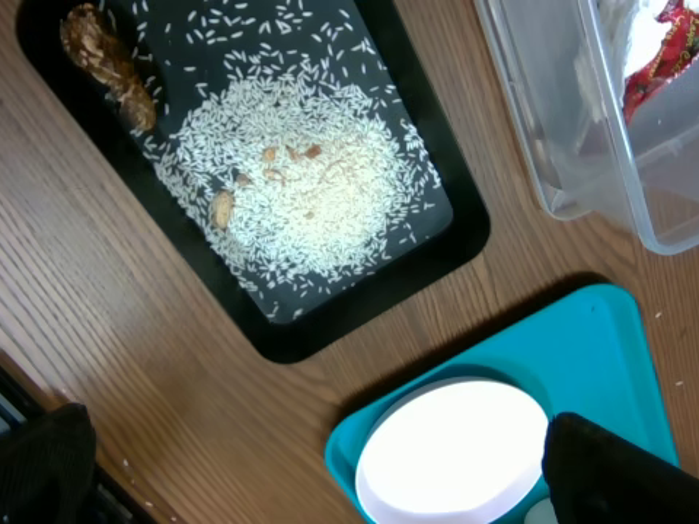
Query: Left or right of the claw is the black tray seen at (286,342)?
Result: left
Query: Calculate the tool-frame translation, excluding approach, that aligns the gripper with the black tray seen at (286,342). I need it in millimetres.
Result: left 28 and down 147
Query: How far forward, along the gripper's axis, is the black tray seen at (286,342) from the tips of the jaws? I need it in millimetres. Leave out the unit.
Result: 235
